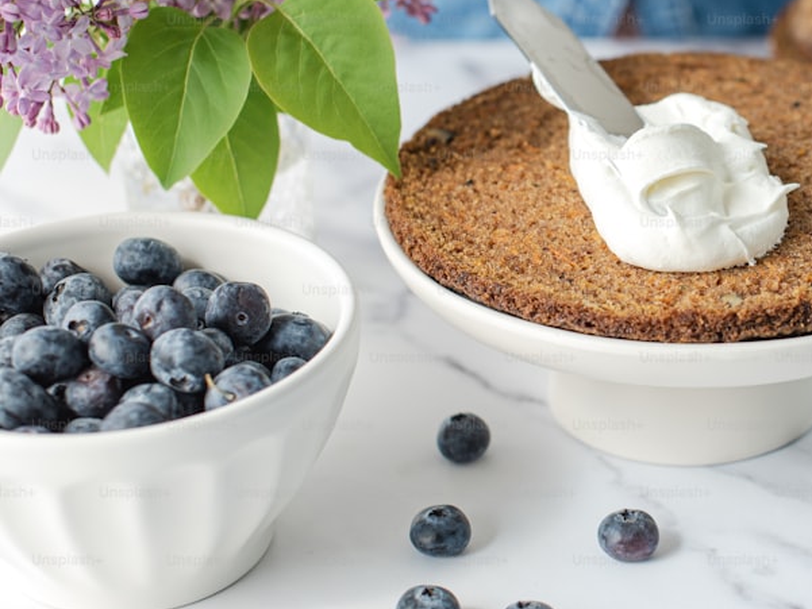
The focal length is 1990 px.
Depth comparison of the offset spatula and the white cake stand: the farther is the offset spatula.
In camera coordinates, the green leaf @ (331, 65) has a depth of 64.3 centimeters.
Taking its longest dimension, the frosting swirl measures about 9.1 centimeters.
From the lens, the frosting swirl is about 62.5 centimeters away.
